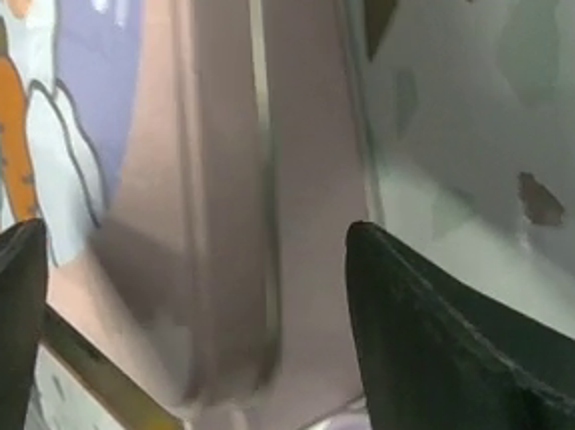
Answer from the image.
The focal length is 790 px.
Operator: Depth estimate for the spot at (555,27), please.
Robot: ~5.2 inches
Operator: The spot at (131,357): how much farther than the spot at (115,77)?
Robot: ~0.9 inches
Operator: How far is the spot at (329,251) from me, looking through this camera?
Robot: ~7.0 inches
Operator: The spot at (201,375) — depth?
Robot: ~5.5 inches
